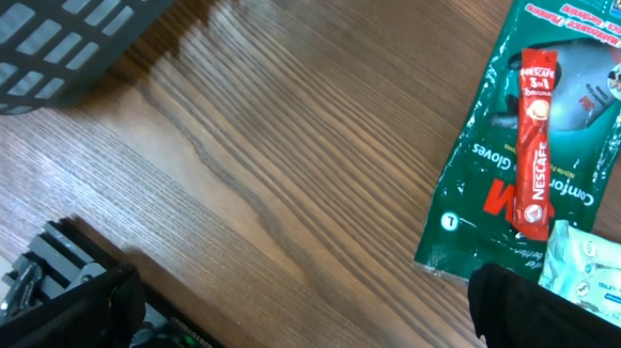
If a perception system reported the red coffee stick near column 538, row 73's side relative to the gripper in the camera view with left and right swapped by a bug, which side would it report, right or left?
left
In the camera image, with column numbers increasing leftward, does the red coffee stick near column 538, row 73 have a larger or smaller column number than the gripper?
smaller
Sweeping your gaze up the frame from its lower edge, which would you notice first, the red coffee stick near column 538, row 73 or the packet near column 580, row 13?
the red coffee stick
